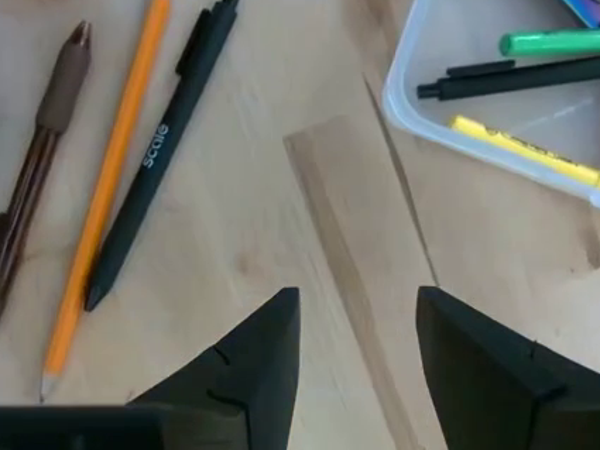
If you stretched a string from point column 565, row 68 straight to point column 578, row 188, how long would it be? 5.3 cm
I need to know if point column 451, row 394 is closer than 18 cm to the camera. Return a boolean. true
Camera-to-point column 439, row 306 range? 9.4 cm
Tell me the distance from the camera to point column 544, row 301. 22.0 cm
Guess how far point column 578, row 188 is from the lens. 19.9 cm
